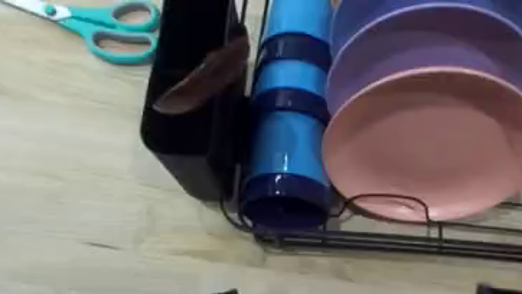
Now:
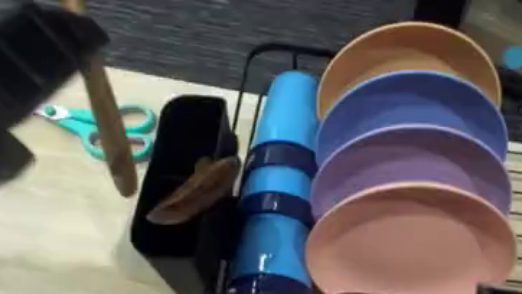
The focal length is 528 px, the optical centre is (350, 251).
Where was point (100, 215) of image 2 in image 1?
[112, 120]
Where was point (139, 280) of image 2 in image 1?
[152, 185]
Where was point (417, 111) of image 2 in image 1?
out of view
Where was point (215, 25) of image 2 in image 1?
out of view
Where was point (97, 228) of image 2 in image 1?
[109, 132]
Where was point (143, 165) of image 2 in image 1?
[150, 65]
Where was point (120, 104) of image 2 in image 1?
[122, 0]
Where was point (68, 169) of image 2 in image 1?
[74, 72]
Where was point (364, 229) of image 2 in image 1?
[383, 124]
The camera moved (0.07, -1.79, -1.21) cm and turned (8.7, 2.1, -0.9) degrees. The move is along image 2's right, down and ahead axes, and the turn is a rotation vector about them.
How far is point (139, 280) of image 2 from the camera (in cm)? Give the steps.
In image 1: (152, 185)
Lens distortion: small
Without the rotation = (152, 185) rotated by (-8.7, -2.1, 0.9) degrees = (132, 262)
Shift in y = 262 - 280 = -18 px
Pixels from centre = 262 - 251 = 11 px
Depth = (focal length * move down - pixels from centre * move ahead) / shift = (528 * (-1.79) - 11 * (-1.21)) / (-18) = (-945.12 - (-13.31)) / (-18) = -931.81 / (-18) = 51.8 cm
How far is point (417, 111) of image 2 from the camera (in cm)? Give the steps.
In image 1: out of view, so can't triangulate
Depth ≈ 47.4 cm
